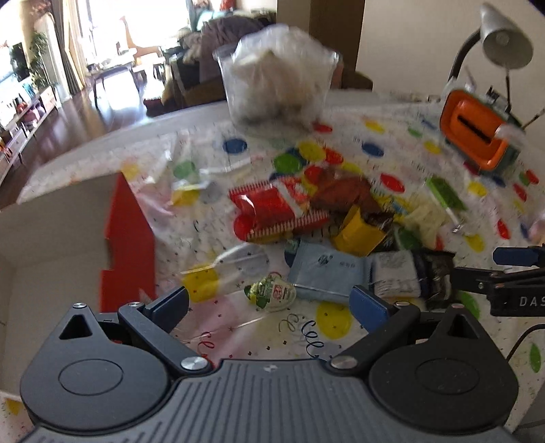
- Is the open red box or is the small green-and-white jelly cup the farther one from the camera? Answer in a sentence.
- Out of the open red box and the small green-and-white jelly cup, the one further from the camera is the small green-and-white jelly cup.
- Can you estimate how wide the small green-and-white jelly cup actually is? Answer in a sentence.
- From the image, the width of the small green-and-white jelly cup is estimated at 42 millimetres.
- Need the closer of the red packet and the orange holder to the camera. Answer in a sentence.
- Of the orange holder and the red packet, the one nearer the lens is the red packet.
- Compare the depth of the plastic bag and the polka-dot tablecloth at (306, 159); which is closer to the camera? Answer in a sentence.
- Between the plastic bag and the polka-dot tablecloth, the one that comes first in depth is the plastic bag.
